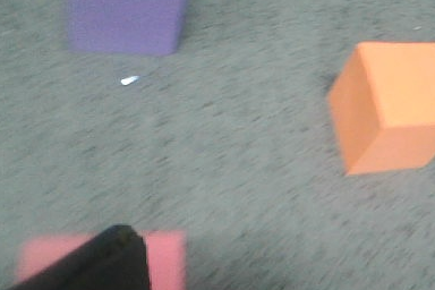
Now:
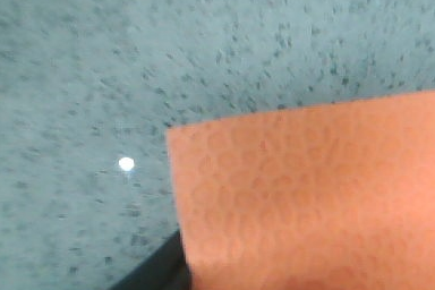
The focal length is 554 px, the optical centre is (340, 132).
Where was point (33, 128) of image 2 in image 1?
[233, 57]
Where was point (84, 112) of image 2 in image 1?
[255, 54]
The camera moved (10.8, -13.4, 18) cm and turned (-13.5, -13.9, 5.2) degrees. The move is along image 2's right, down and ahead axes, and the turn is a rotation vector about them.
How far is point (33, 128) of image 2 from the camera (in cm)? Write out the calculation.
Same point in image 1: (233, 57)
Lens distortion: small
Without the rotation = (233, 57) rotated by (13.5, 13.9, -5.2) degrees = (354, -76)
Parallax in x = 354 - 33 = 321 px
Pixels from centre = 354 - 340 = 14 px
Depth = (focal length · move right - pixels from centre · move ahead) / parallax = (554 · 10.8 - 14 · 18) / 321 = (5983.2 - 252) / 321 = 5731.2 / 321 = 17.9 cm
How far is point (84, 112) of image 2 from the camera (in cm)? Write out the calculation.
Same point in image 1: (255, 54)
Lens distortion: small
Without the rotation = (255, 54) rotated by (13.5, 13.9, -5.2) degrees = (376, -83)
Parallax in x = 376 - 84 = 292 px
Pixels from centre = 376 - 340 = 36 px
Depth = (focal length · move right - pixels from centre · move ahead) / parallax = (554 · 10.8 - 36 · 18) / 292 = (5983.2 - 648) / 292 = 5335.2 / 292 = 18.3 cm
